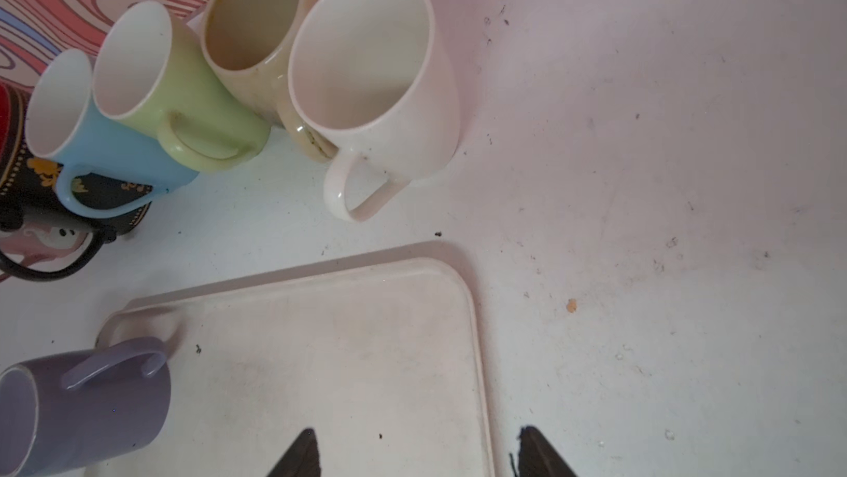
### Compared with the cream mug at (261,3), which side edge of the frame is the purple mug at (78,408) farther from, right or left?
right

### If the wrist camera rolled 180 degrees about its lens axis, on which side of the purple mug at (78,408) would the cream mug at (261,3) appear, left or right?
left

### If this picture were rotated 90 degrees clockwise, which of the purple mug at (78,408) or the cream mug at (261,3) would be further left?
the purple mug

